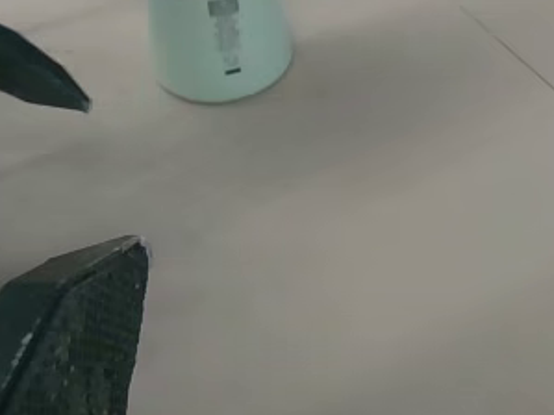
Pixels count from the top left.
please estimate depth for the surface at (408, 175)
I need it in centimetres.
35.5 centimetres
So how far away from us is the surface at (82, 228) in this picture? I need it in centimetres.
35.1 centimetres
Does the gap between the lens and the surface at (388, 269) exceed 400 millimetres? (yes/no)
no
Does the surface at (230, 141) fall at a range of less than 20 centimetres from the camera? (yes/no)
no
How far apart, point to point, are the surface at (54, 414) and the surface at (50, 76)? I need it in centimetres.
23.9 centimetres
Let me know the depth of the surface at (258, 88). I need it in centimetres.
40.0 centimetres
